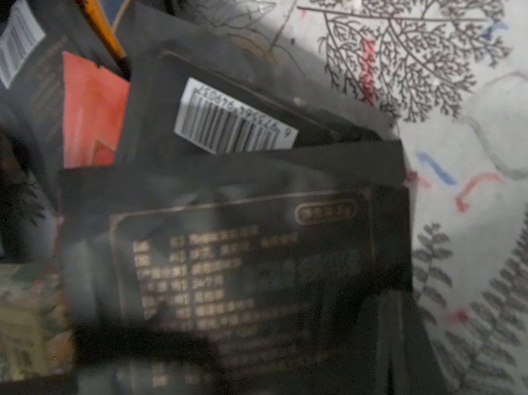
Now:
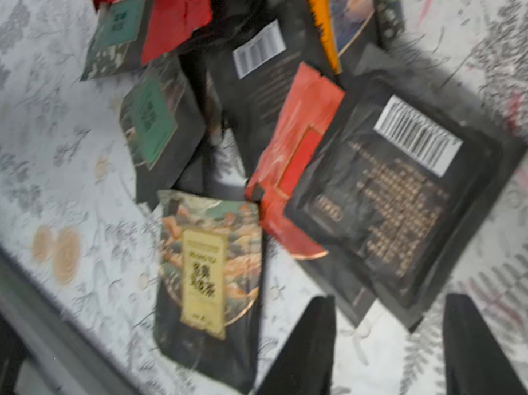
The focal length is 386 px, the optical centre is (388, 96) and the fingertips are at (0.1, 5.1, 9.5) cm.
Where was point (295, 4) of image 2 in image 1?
out of view
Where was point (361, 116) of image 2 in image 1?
[156, 116]
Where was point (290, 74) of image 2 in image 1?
[60, 71]
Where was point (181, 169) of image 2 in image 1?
out of view
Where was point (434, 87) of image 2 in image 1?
[253, 52]
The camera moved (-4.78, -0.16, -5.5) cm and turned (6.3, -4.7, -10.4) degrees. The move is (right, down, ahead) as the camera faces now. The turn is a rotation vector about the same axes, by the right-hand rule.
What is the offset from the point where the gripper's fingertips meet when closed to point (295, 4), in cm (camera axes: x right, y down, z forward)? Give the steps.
In image 1: out of view, so can't triangulate
Depth ~ 19.3 cm
Right of the camera ~ -4.7 cm
Down from the camera ~ -4.3 cm
Offset = (right, down, depth) - fingertips = (-4.7, -4.3, 19.3) - (0.1, 5.1, 9.5) = (-4.8, -9.4, 9.8) cm
Between the fingers? no
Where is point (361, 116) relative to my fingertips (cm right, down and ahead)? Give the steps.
In image 1: (156, 116)
Lens distortion: small
With the camera's turn undone = (156, 116) rotated by (-6.3, 4.7, 10.4) degrees = (192, 119)
Parallax in x = 192 - 361 = -169 px
Pixels from centre = 192 - 388 = -196 px
Depth = (focal length * move right - pixels from centre * move ahead) / parallax = (386 * (-4.78) - (-196) * (-5.5)) / (-169) = (-1845.08 - 1078) / (-169) = -2923.08 / (-169) = 17.3 cm
Right of the camera = (x - centre x) * depth / focal length = (361 - 388) * 17.3 / 386 = -1.2 cm
Down from the camera = (y - centre y) * depth / focal length = (116 - 96) * 17.3 / 386 = 0.9 cm
Offset = (right, down, depth) - fingertips = (-1.2, 0.9, 17.3) - (0.1, 5.1, 9.5) = (-1.3, -4.2, 7.8) cm
Between the fingers? no
